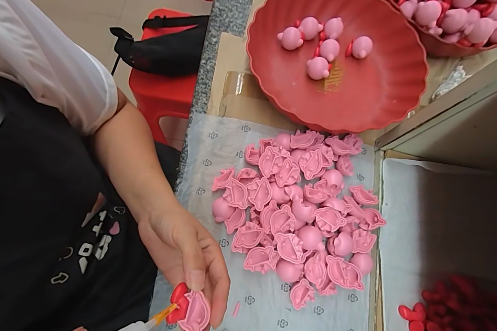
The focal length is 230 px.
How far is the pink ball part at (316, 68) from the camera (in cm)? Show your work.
Edge pixels: (317, 56), (317, 80)
True size ≈ 3.6 cm
Size in pixels = 80 − 56 = 24 px
Distance from the camera = focal length × true size / size in pixels = 230 × 3.6 / 24 = 34.5 cm
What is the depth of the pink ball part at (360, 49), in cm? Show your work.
Edge pixels: (346, 48), (372, 48)
True size ≈ 4.0 cm
Size in pixels = 372 − 346 = 26 px
Distance from the camera = focal length × true size / size in pixels = 230 × 4.0 / 26 = 35.4 cm
